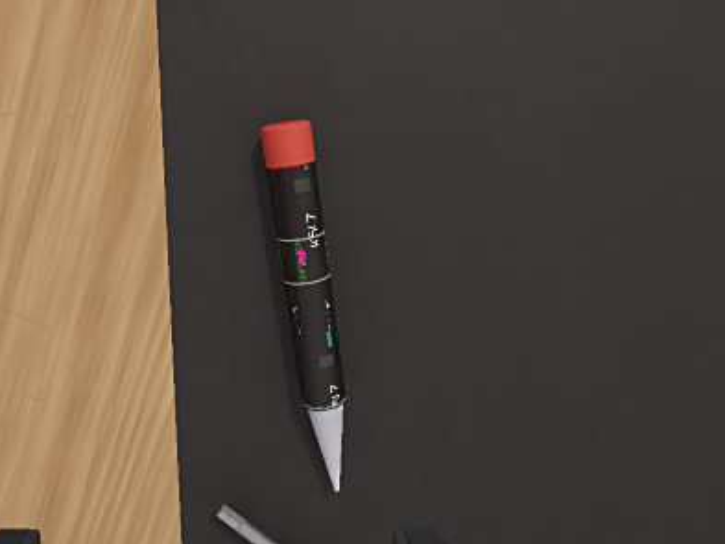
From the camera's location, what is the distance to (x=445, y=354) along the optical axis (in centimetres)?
23.8

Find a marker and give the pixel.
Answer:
(307, 281)

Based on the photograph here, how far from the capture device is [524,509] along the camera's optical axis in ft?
0.853

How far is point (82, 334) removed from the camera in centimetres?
21.9

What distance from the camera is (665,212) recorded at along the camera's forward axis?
23.4 cm

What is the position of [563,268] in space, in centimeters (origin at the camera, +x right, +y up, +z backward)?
(6.6, 0.1, -23.5)

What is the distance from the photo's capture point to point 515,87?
216mm

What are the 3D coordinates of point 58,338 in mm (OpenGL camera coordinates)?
(-102, -22, -219)

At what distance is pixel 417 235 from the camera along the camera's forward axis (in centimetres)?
22.5

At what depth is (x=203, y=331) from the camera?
0.224m

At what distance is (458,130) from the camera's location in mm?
217
